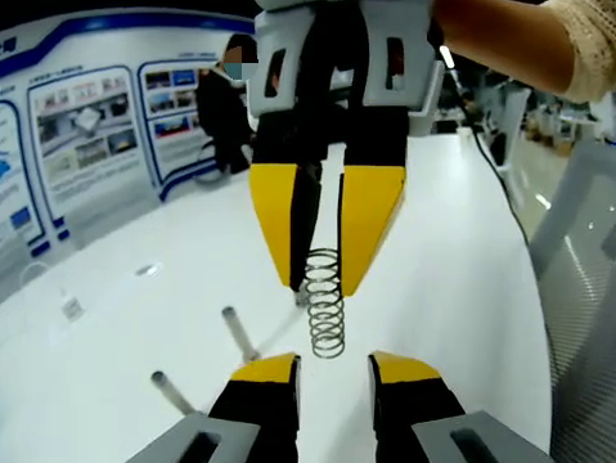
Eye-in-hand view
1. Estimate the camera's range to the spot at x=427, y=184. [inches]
23.3 in
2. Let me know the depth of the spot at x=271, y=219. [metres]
0.098 m
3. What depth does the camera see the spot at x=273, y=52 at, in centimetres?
10.1 cm
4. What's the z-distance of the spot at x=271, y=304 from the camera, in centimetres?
29.7 cm
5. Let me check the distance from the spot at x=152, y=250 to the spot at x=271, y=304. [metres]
0.405 m
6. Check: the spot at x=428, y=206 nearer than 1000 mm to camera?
yep
